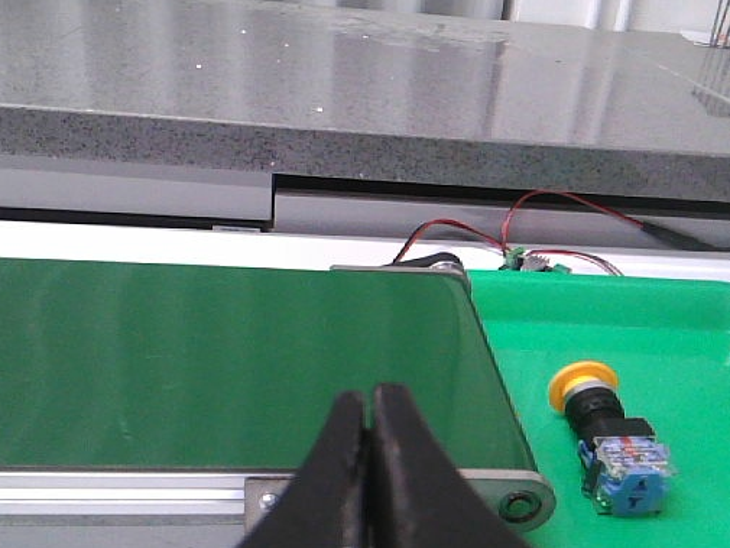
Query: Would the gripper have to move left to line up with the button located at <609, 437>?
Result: No
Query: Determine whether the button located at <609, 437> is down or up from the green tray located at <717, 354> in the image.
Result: down
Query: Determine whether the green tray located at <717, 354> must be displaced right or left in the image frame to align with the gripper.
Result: left
